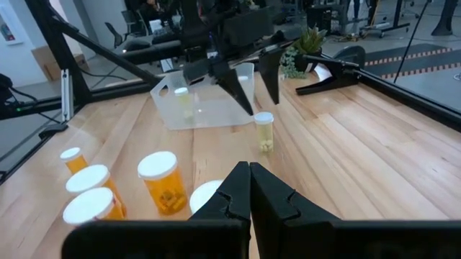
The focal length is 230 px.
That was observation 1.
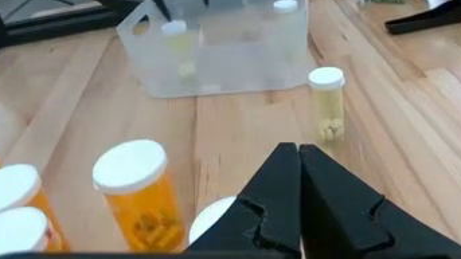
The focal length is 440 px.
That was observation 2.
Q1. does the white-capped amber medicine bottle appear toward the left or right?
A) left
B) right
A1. B

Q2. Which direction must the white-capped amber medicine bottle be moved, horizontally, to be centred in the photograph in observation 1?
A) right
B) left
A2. A

